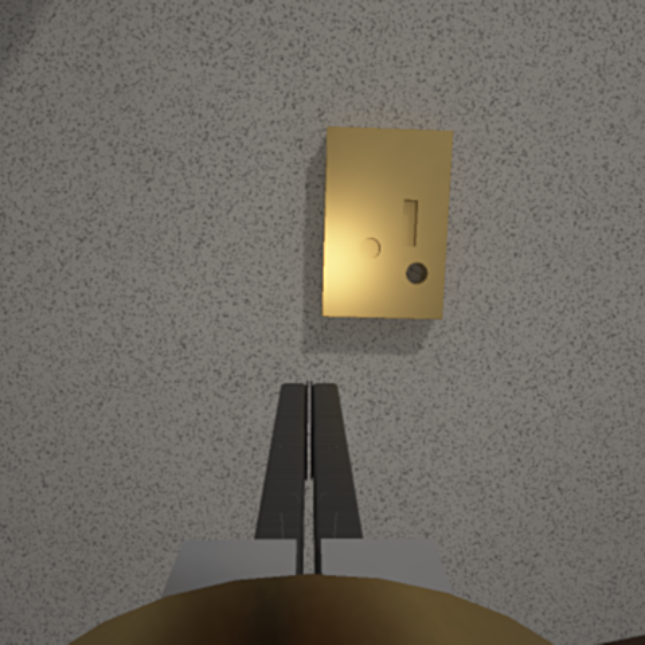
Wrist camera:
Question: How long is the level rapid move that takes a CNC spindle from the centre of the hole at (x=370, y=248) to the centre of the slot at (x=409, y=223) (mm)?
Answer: 26

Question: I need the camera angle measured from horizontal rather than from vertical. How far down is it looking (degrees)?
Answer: 83

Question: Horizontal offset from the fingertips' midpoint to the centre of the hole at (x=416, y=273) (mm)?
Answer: 77

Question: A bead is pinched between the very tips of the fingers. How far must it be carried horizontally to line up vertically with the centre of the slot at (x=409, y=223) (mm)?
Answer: 93

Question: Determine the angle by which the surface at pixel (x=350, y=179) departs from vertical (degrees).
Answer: 90

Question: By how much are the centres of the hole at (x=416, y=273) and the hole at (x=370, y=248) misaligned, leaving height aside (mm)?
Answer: 31

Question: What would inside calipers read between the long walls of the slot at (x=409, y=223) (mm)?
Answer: 8

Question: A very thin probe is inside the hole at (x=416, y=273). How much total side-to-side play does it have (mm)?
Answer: 13

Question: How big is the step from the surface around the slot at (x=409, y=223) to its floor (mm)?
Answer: 5

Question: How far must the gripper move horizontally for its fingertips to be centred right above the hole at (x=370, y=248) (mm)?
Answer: 69

